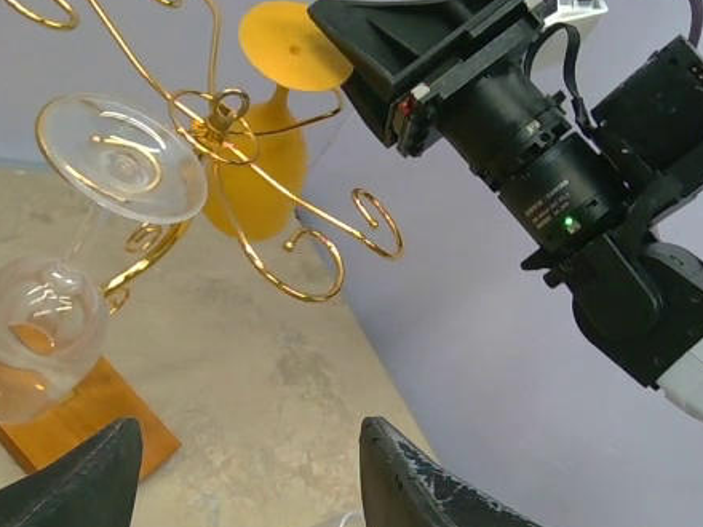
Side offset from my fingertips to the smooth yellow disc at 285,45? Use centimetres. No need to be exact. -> 1 centimetre right
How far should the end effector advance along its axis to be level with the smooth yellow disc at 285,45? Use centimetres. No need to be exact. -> 31 centimetres
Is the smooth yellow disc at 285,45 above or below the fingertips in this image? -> above
